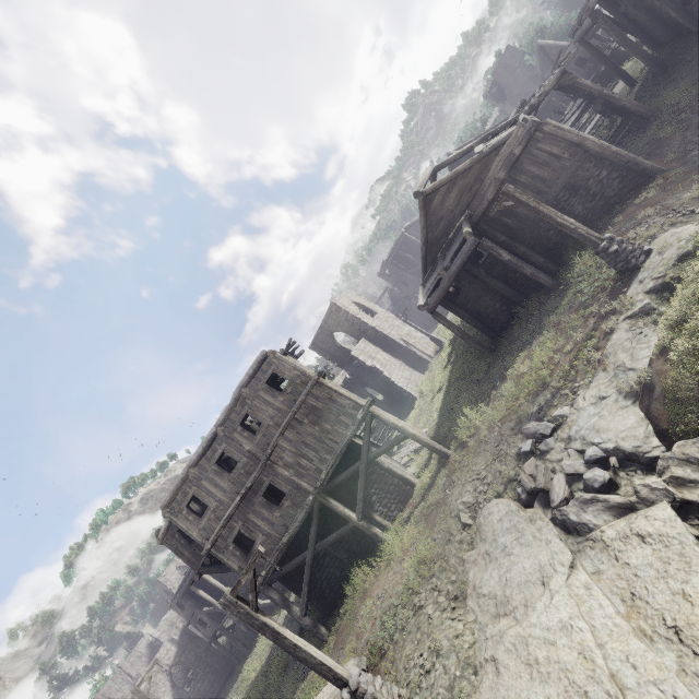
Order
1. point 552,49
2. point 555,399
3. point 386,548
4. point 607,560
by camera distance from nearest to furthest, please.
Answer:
point 607,560 < point 555,399 < point 386,548 < point 552,49

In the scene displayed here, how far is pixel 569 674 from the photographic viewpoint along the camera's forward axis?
17.2 feet

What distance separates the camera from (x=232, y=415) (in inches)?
670

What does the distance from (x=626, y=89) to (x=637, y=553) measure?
33269mm

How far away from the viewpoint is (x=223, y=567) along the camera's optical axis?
17.9 m

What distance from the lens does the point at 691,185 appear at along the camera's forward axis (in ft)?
41.9

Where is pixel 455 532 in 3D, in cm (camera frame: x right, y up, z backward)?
(361, -621, -1186)

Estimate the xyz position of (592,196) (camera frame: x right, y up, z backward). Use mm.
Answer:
(10805, 6823, -15539)

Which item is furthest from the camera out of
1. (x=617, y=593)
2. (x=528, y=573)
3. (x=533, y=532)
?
(x=533, y=532)

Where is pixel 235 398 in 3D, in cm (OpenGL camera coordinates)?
(-556, -237, -1703)

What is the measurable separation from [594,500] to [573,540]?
3.35 feet

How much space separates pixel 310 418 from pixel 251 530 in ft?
18.6

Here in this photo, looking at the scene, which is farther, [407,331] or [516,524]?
[407,331]

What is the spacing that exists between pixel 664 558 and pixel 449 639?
490cm

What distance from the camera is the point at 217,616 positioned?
117 ft

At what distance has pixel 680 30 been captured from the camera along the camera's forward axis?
1997 centimetres

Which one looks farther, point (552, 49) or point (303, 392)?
point (552, 49)

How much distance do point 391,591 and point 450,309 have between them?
566 inches

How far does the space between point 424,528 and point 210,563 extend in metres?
11.9

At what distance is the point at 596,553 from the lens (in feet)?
23.4

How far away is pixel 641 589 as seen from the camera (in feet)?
19.4

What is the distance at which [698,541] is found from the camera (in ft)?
19.9

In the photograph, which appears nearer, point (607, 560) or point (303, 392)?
point (607, 560)
